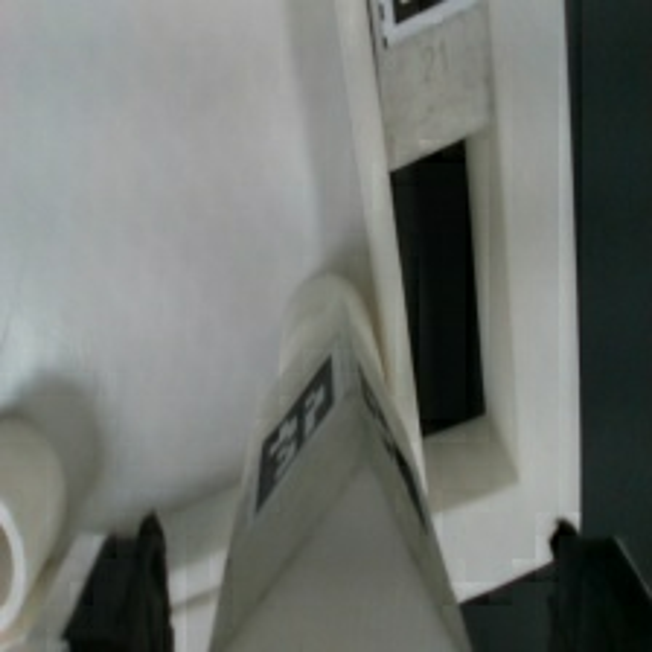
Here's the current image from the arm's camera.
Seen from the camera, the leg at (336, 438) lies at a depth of 81 mm.
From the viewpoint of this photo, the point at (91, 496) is 168 mm away.
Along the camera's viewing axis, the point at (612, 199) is 163 mm out.
